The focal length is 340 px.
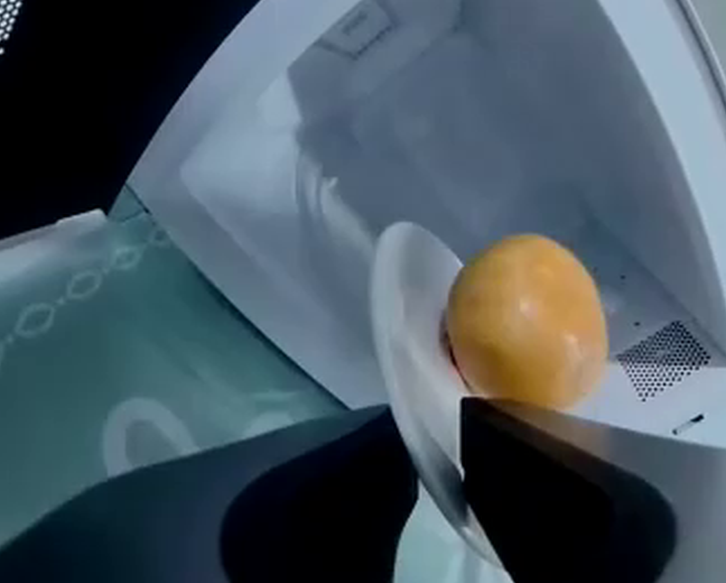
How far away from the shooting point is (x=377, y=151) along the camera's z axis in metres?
0.327

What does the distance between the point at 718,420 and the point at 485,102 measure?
0.324 meters

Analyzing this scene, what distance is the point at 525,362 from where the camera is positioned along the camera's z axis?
0.370ft

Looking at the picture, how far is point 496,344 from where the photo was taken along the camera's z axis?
11.5 cm

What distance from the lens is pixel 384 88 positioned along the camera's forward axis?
28.8 cm

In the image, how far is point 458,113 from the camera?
0.294 metres

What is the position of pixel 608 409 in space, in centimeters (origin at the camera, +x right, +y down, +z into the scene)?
(15.5, 8.3, 18.3)

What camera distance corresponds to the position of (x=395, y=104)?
29.9 centimetres

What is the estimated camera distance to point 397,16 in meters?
0.192

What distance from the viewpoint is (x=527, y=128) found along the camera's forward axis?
0.283m

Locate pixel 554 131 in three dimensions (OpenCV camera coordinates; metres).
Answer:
(0.158, -0.133, 0.233)

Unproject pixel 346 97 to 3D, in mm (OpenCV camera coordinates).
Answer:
(-20, -171, 274)

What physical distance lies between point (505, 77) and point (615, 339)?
0.246 metres

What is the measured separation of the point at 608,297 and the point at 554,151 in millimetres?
146

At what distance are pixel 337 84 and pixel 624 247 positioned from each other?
0.953 ft

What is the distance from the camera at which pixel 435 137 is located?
312 mm
